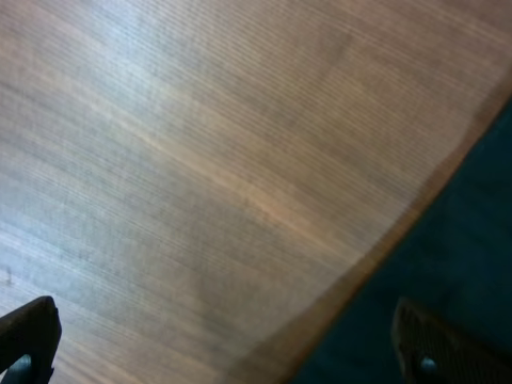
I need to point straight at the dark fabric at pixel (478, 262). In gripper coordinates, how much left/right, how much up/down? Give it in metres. It's 0.135 m to the right and 0.042 m down in the gripper's frame.
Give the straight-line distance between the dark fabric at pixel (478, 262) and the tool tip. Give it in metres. Looks like 0.161 m.
